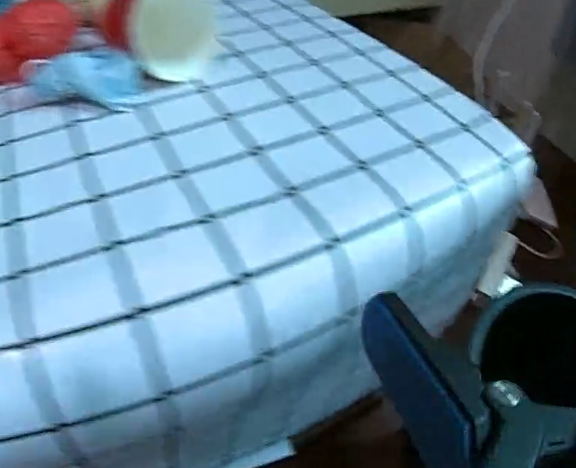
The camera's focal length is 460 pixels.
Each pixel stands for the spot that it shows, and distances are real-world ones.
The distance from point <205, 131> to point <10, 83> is 6.8 inches.
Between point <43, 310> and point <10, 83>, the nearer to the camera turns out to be point <43, 310>.
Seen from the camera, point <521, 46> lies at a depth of 37.2 inches.
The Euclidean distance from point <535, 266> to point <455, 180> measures 27.3 inches.
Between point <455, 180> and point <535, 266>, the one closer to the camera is point <455, 180>.
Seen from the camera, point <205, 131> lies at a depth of 10.4 inches.
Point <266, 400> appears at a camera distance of 10.1 inches.
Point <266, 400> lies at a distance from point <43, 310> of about 5.5 inches.
